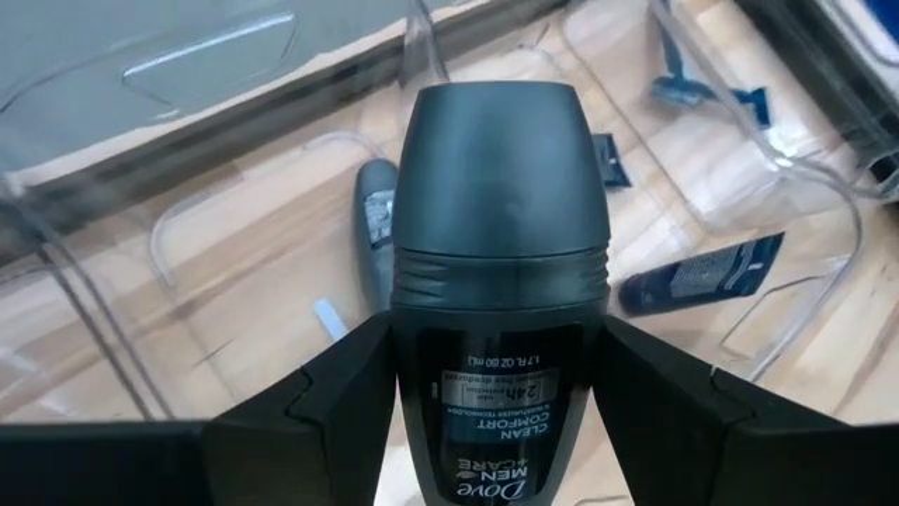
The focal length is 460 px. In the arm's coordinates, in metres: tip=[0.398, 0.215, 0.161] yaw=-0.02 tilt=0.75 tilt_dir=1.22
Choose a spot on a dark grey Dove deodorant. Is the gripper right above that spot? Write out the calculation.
Dark grey Dove deodorant: pixel (499, 266)
Going straight down, the gripper lands at: (495, 336)
Gap right in the image ~ -0.011 m
Gap up in the image ~ 0.006 m
Image right, in the arm's axes = (cos(yaw), sin(yaw)) = (cos(-0.02), sin(-0.02)) = (1.000, -0.020)
Image up, in the arm's axes = (-sin(yaw), cos(yaw)) = (0.020, 1.000)
Move = gap right * image right + gap up * image up = -0.011 * (1.000, -0.020) + 0.006 * (0.020, 1.000) = (-0.011, 0.006) m
Target = tip + move = (0.398, 0.215) + (-0.011, 0.006) = (0.387, 0.221) m
Distance to move = sqrt((-0.011)**2 + 0.006**2) = 0.013 m
Lined up (within 0.02 m)? 0.013 < 0.02, so yes
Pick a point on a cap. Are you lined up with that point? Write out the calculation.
Cap: pixel (502, 155)
Going straight down, the gripper lands at: (495, 336)
Gap right in the image ~ -0.012 m
Gap up in the image ~ 0.025 m
Image right, in the arm's axes = (cos(yaw), sin(yaw)) = (cos(-0.02), sin(-0.02)) = (1.000, -0.020)
Image up, in the arm's axes = (-sin(yaw), cos(yaw)) = (0.020, 1.000)
Move = gap right * image right + gap up * image up = -0.012 * (1.000, -0.020) + 0.025 * (0.020, 1.000) = (-0.011, 0.025) m
Target = tip + move = (0.398, 0.215) + (-0.011, 0.025) = (0.387, 0.240) m
Distance to move = sqrt((-0.011)**2 + 0.025**2) = 0.027 m
Lined up (within 0.02 m)? 0.027 >= 0.02, so no
